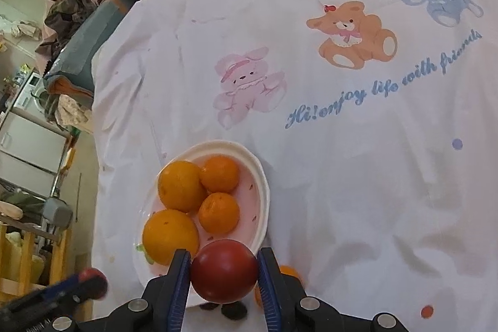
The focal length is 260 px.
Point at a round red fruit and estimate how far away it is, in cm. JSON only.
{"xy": [224, 270], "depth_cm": 10.7}
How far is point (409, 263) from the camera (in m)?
0.156
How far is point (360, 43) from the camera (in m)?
0.243
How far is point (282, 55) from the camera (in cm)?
31.3
